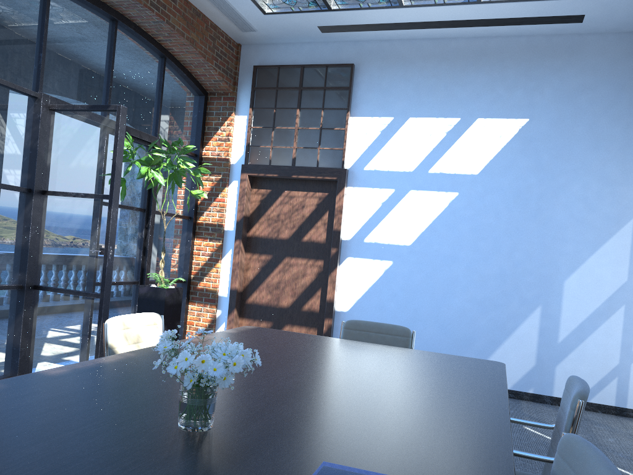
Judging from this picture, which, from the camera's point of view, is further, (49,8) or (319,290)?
(319,290)

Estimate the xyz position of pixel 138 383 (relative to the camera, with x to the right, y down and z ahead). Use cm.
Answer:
(-71, 49, 217)

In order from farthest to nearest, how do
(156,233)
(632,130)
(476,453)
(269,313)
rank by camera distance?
(269,313)
(156,233)
(632,130)
(476,453)

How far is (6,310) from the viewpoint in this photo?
15.2 feet

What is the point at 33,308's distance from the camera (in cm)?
481

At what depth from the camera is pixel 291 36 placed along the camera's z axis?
22.0ft

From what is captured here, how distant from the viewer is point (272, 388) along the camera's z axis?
90.1 inches

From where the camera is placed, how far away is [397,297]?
645 centimetres

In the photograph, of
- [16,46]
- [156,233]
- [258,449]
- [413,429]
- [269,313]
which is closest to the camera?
[258,449]

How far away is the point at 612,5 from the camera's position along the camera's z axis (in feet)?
17.1

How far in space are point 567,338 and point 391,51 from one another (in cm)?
383

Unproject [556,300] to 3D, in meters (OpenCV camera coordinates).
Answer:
(2.59, 0.44, 5.91)

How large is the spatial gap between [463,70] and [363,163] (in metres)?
1.54

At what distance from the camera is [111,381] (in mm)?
2147

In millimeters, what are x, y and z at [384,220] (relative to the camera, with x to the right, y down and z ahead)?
(812, -462, 6511)

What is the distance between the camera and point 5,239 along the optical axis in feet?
15.0

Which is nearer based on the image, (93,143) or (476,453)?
(476,453)

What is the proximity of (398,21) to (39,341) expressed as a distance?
486 cm

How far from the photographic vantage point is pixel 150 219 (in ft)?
20.7

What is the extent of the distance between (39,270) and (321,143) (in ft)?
11.5

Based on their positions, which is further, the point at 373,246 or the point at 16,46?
the point at 373,246

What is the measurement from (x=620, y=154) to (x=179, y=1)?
4.93 m

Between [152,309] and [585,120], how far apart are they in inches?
196
